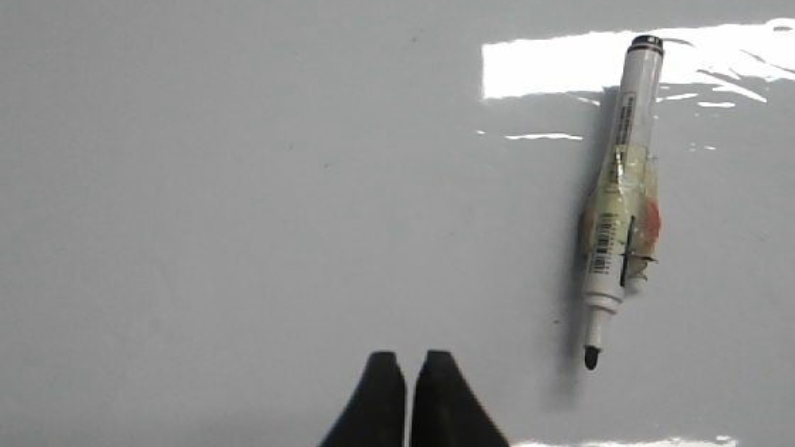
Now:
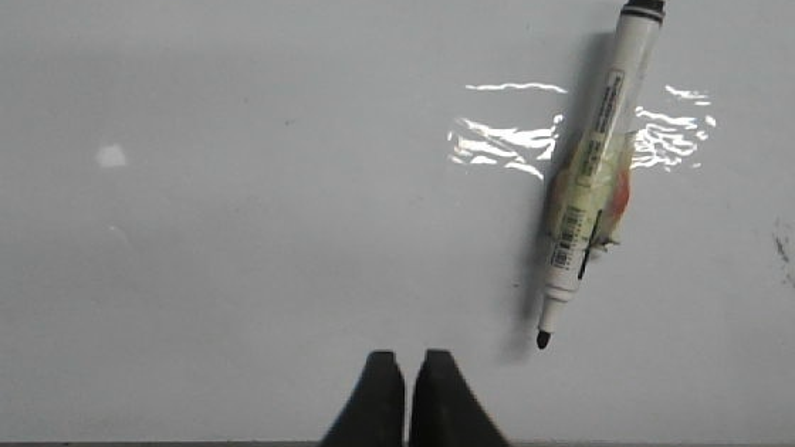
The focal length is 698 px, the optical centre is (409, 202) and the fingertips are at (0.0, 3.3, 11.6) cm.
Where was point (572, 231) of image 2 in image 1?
[607, 235]
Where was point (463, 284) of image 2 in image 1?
[500, 319]
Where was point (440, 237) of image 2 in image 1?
[474, 271]
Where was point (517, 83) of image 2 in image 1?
[540, 132]
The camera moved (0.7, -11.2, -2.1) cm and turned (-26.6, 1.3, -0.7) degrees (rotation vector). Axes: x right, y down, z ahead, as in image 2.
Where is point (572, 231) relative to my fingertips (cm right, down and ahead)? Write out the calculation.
Match in image 1: (607, 235)
Lens distortion: small
Corrected for the turn = (607, 235) rotated by (26.6, -1.3, 0.7) degrees = (609, -104)
Shift in y = -104 − 231 = -335 px
Pixels from centre = -104 − 202 = -306 px
Depth = (focal length × move down − pixels from centre × move ahead) ÷ shift = (698 × (-11.2) − (-306) × (-2.1)) ÷ (-335) = (-7817.6 − 642.6) ÷ (-335) = -8460.2 ÷ (-335) = 25.3 cm
Right of the camera = (x − centre x) × depth ÷ focal length = (572 − 409) × 25.3 ÷ 698 = 5.9 cm
Down from the camera = (y − centre y) × depth ÷ focal length = (231 − 202) × 25.3 ÷ 698 = 1.1 cm
From the fingertips = (right, down, depth) − fingertips = (5.9, 1.1, 25.3) − (0.0, 3.3, 11.6) = (5.9, -2.2, 13.7) cm
Is that point where the fingertips would close? no
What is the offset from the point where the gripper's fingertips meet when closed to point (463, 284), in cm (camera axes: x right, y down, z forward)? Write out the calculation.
Match in image 1: (500, 319)
Lens distortion: small
Corrected for the turn = (500, 319) rotated by (26.6, -1.3, 0.7) degrees = (487, -11)
Shift in y = -11 − 284 = -295 px
Pixels from centre = -11 − 202 = -213 px
Depth = (focal length × move down − pixels from centre × move ahead) ÷ shift = (698 × (-11.2) − (-213) × (-2.1)) ÷ (-295) = (-7817.6 − 447.3) ÷ (-295) = -8264.9 ÷ (-295) = 28.0 cm
Right of the camera = (x − centre x) × depth ÷ focal length = (463 − 409) × 28.0 ÷ 698 = 2.2 cm
Down from the camera = (y − centre y) × depth ÷ focal length = (284 − 202) × 28.0 ÷ 698 = 3.3 cm
From the fingertips = (right, down, depth) − fingertips = (2.2, 3.3, 28.0) − (0.0, 3.3, 11.6) = (2.2, 0.0, 16.4) cm
Is that point where the fingertips would close? no
